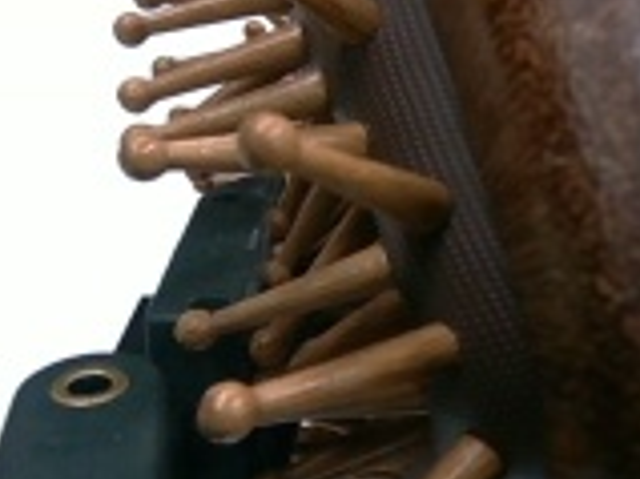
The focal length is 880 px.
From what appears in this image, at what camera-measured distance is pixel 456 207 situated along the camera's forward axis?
0.070 meters

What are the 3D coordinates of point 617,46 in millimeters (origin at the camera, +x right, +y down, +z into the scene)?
(20, -13, 57)

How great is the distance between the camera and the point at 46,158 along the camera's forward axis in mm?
395

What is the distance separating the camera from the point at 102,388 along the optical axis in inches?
3.17

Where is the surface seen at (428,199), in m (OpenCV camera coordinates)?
(0.009, -0.003, 0.071)

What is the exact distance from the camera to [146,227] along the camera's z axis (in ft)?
1.220

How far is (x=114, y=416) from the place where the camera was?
0.075 m

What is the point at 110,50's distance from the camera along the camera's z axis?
47.3 centimetres

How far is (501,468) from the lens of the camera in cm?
7.1

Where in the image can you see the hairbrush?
(557,207)

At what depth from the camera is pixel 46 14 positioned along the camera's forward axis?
1.612 feet
